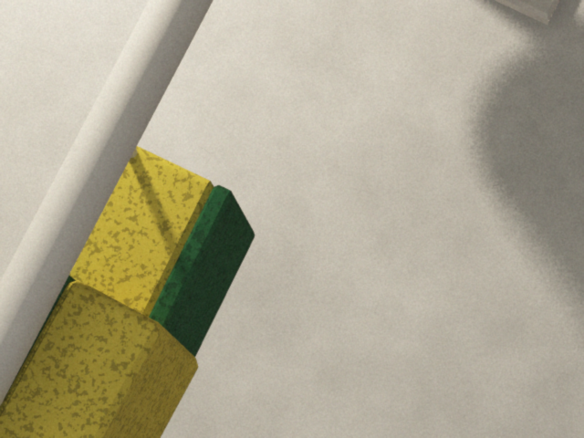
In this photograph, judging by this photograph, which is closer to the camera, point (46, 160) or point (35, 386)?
point (35, 386)

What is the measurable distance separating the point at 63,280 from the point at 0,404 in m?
0.039

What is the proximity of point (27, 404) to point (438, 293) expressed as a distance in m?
0.330

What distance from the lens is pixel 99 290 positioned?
590 mm

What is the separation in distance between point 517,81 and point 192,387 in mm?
198

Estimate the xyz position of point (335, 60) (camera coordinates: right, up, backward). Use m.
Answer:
(0.019, 0.071, -0.879)

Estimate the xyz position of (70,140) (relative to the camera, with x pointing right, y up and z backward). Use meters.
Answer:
(-0.099, 0.035, -0.880)

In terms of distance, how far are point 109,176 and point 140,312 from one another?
0.053 metres

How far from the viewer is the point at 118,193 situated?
595 millimetres

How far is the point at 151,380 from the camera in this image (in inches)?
23.22

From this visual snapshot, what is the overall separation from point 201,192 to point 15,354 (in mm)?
81

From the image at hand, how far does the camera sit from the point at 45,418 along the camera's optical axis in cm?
56.0

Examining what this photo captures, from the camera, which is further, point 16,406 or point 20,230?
point 20,230

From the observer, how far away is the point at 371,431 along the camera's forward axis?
851 mm

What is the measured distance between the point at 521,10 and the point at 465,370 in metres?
0.162

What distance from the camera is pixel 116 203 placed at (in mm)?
594

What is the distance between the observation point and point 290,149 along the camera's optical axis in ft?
2.866

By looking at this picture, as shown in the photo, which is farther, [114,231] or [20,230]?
[20,230]

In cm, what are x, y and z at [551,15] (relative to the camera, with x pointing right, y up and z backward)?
(11.5, 9.0, -87.1)

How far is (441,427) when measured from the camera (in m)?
0.849

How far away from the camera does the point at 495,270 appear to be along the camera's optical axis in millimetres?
859
